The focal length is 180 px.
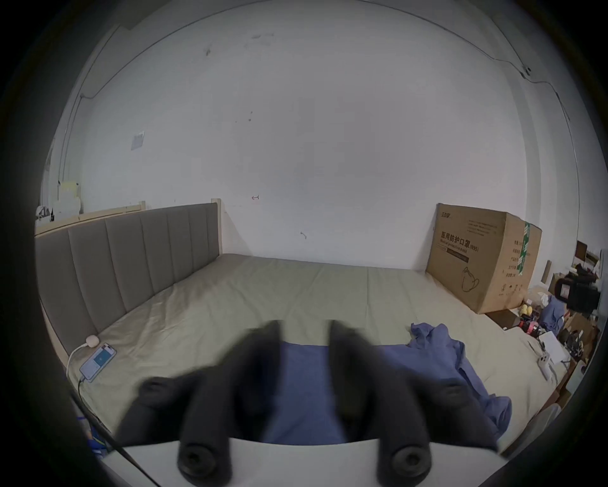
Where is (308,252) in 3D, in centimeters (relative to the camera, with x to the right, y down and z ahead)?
(2.9, 5.7, 117.6)

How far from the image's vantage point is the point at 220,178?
1098 millimetres

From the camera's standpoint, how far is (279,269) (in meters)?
0.986

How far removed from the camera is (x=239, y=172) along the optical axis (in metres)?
1.080

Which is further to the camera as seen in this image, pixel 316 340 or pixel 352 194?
pixel 352 194

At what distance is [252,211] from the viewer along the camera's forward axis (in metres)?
1.140

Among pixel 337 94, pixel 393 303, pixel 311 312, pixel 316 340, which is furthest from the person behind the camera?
pixel 337 94

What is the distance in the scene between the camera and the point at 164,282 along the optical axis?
2.101ft

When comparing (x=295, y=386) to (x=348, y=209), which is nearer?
(x=295, y=386)

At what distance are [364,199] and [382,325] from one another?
0.766 meters

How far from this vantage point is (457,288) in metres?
0.750

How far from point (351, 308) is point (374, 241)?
608 mm

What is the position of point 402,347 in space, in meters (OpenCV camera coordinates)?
(0.298, 0.314, 0.437)

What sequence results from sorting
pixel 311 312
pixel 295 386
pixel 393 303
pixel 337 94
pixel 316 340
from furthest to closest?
1. pixel 337 94
2. pixel 393 303
3. pixel 311 312
4. pixel 316 340
5. pixel 295 386

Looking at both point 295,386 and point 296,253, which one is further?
point 296,253

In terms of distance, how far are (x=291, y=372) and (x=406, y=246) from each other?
42.83 inches

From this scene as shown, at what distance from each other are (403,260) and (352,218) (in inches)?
18.68

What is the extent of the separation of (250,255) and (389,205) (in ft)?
3.261

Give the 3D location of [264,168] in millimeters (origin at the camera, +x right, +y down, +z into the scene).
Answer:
(-252, -484, 1063)

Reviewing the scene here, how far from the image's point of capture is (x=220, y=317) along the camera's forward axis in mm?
535

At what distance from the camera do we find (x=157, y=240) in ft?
1.973

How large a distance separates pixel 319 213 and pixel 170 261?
877mm

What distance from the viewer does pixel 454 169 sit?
3.069 ft
